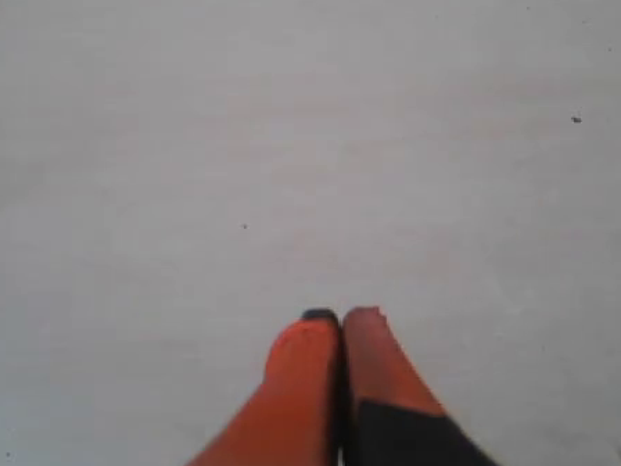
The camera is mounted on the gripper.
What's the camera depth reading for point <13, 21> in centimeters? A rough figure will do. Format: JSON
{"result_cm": 45}
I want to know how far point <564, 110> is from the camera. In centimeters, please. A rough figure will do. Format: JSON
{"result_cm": 44}
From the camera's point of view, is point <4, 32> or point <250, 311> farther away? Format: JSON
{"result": "point <4, 32>"}
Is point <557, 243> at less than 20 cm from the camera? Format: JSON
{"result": false}
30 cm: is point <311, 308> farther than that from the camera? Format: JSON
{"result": true}
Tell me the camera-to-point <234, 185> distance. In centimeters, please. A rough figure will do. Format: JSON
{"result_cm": 40}
